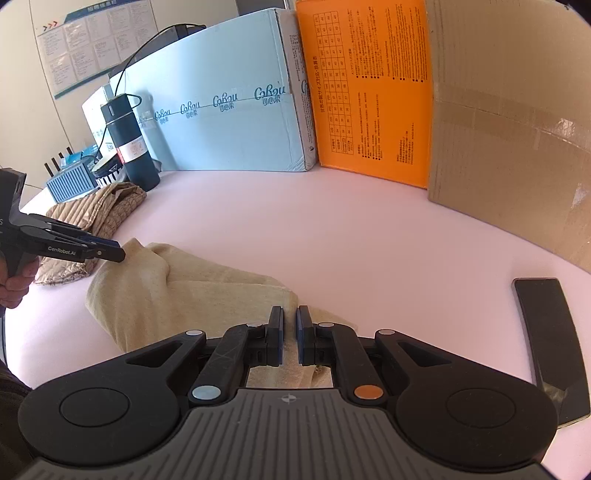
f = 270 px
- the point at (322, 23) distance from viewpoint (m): 0.289
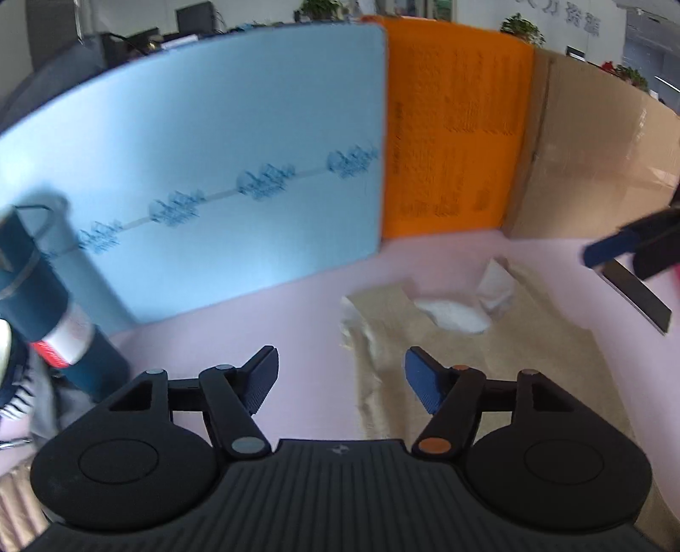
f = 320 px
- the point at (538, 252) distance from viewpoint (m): 0.432
